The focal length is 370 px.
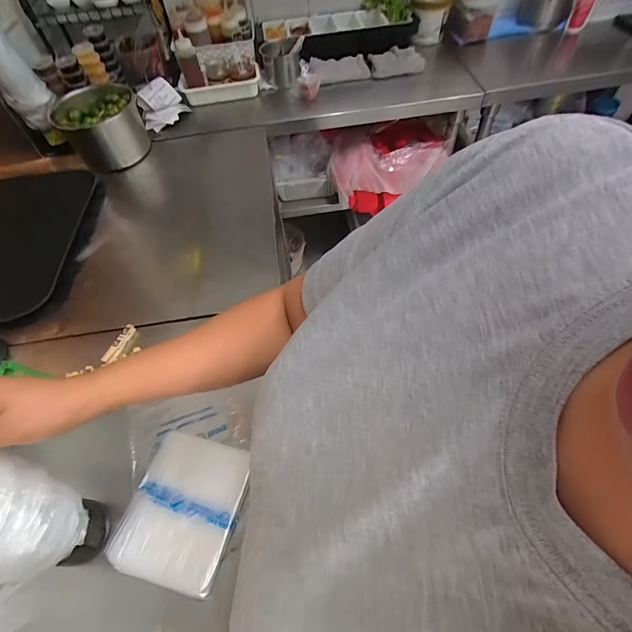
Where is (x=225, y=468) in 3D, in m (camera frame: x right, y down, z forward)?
(-0.118, 0.199, 0.478)

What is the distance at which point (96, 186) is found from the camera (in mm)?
828

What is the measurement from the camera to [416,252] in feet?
0.735

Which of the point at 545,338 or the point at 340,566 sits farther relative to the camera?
the point at 340,566

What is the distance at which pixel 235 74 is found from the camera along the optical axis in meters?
1.047

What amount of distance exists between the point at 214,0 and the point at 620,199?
1396 millimetres

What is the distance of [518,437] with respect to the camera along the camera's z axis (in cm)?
15.7

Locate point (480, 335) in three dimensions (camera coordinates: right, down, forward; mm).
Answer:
(82, 10, 184)

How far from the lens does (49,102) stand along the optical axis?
85.9cm

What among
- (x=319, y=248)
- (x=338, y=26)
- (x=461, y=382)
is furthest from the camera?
(x=319, y=248)

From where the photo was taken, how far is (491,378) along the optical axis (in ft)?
0.562

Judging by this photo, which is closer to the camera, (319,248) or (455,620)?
(455,620)

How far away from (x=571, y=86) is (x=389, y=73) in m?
0.534

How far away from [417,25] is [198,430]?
1.317 m

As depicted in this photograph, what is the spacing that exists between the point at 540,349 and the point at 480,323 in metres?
0.031

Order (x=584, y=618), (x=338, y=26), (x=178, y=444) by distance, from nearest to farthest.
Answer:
(x=584, y=618) < (x=178, y=444) < (x=338, y=26)

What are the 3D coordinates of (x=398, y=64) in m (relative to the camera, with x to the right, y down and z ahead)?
(0.255, -0.775, 1.128)

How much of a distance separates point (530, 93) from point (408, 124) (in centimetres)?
34.5

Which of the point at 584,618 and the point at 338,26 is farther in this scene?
the point at 338,26

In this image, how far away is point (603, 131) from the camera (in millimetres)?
185

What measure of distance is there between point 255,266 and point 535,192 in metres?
0.555

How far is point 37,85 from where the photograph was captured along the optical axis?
32.87 inches

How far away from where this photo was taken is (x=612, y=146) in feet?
0.598
